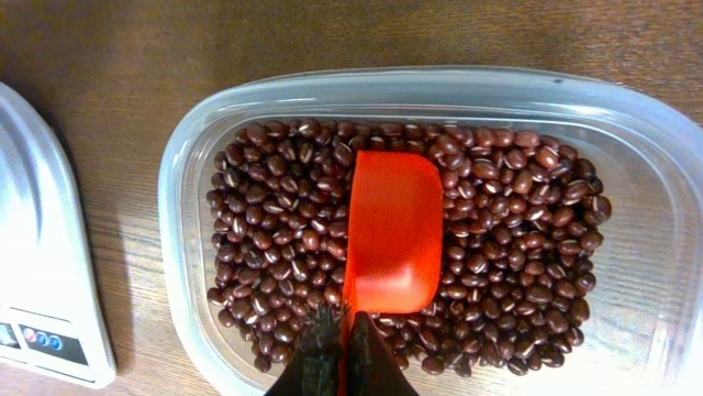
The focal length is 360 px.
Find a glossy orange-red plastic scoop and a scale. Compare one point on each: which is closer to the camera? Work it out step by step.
Glossy orange-red plastic scoop: pixel (393, 251), depth ≈ 10.5 cm
Scale: pixel (55, 341), depth ≈ 25.4 cm
Depths: 10.5 < 25.4
Closer: glossy orange-red plastic scoop
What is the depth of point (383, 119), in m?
0.116
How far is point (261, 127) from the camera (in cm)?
11.8
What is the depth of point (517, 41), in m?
0.143
